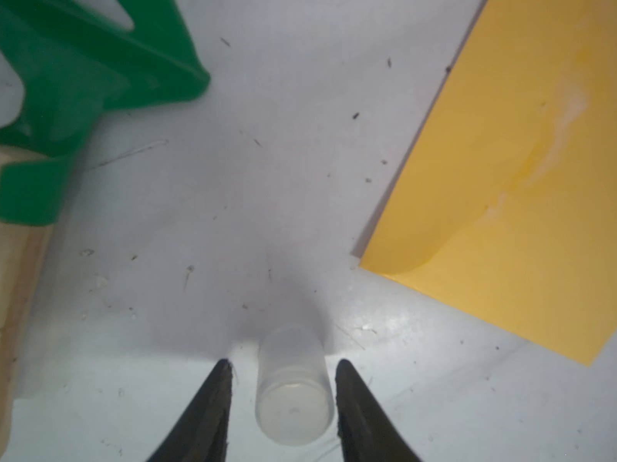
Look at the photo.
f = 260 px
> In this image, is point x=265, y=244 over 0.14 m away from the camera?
No
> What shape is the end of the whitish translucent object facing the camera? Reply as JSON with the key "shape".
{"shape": "round"}
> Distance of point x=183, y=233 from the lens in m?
0.088 m
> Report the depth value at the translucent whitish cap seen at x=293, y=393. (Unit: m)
0.080 m
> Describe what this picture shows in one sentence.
Two dark gripper fingers are on either side of a small whitish translucent cylindrical object on a scuffed pale surface, with a flat yellow-orange piece that looks like paper on the right and a green plastic-looking object at the upper left.
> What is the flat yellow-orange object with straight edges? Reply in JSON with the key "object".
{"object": "sheet of paper or envelope"}
